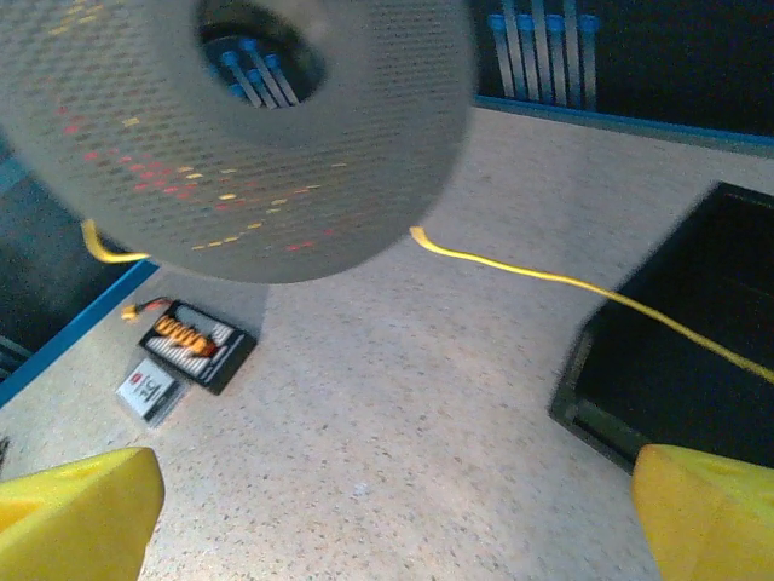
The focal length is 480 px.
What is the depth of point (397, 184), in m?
0.202
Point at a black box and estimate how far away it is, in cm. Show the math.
Pixel: (211, 369)
Opposite edges: (180, 371), (213, 317)
Size in the image = sqrt((213 - 180)^2 + (371 - 317)^2) = 63 px
Real size: about 6.5 cm
Depth = focal length * real size / size in the image = 480 * 6.5 / 63 = 49.5 cm
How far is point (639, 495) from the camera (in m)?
0.092
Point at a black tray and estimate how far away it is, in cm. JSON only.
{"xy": [637, 386], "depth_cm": 31.9}
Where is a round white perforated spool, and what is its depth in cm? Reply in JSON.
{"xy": [219, 187], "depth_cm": 17.3}
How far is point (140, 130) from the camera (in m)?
0.161
